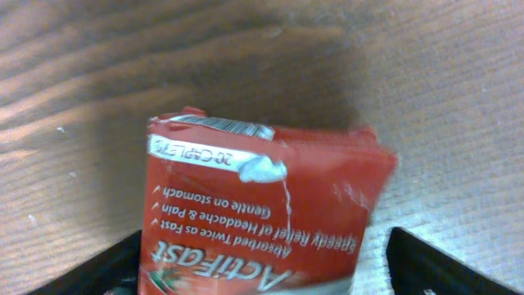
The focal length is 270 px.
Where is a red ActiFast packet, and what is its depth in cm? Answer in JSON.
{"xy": [262, 205], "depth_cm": 6.9}
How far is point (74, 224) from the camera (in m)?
0.120
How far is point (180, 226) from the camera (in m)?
0.069
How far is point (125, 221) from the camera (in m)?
0.118
